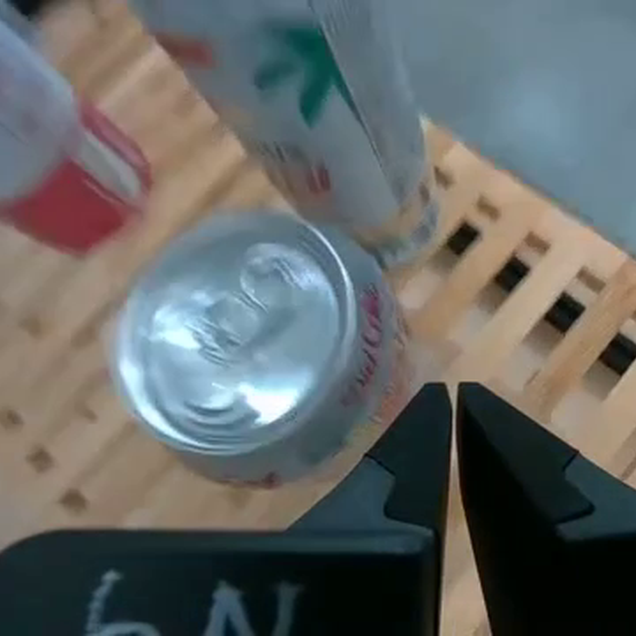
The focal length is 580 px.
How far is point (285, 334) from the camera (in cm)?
12.2
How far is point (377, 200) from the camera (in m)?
0.19
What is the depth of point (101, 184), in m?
0.25
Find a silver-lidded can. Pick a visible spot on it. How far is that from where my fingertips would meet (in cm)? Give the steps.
Where the fingertips would meet: pixel (460, 410), depth ≈ 10.9 cm
Silver-lidded can: pixel (262, 361), depth ≈ 12.1 cm
Ahead = object depth - fingertip depth = 12.1 - 10.9 = 1.2 cm
Right of the fingertips ≈ -4.1 cm
Down from the fingertips ≈ -0.8 cm
Distance = √(ahead² + right² + down²) = √(1.2² + (-4.1)² + (-0.8)²) = 4.3 cm
